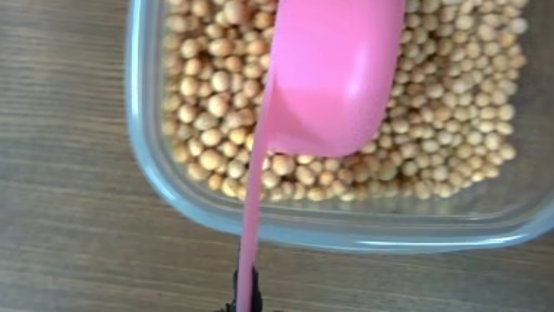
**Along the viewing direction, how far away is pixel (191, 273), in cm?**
23.1

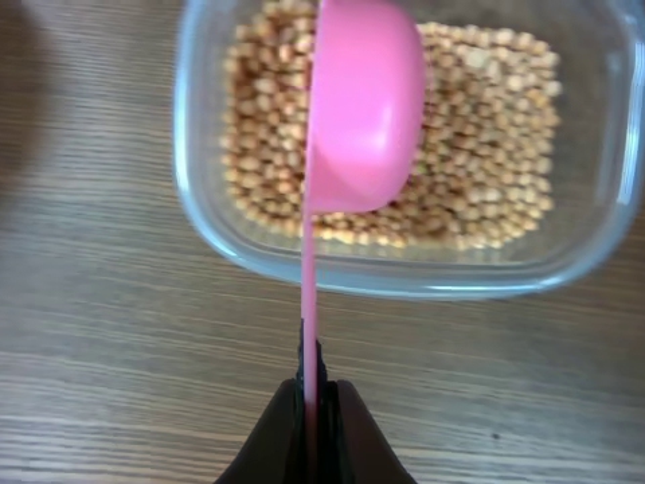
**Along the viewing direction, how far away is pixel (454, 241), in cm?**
18.1

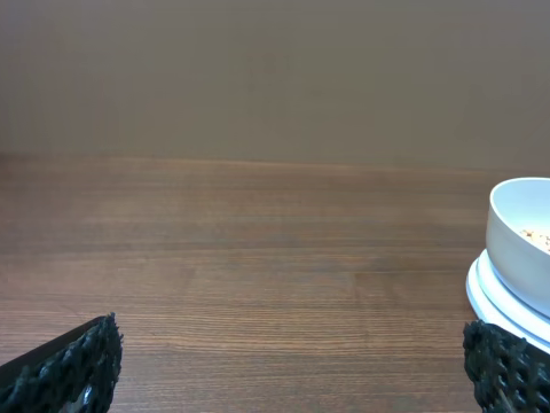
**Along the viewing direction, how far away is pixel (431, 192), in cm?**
54.3

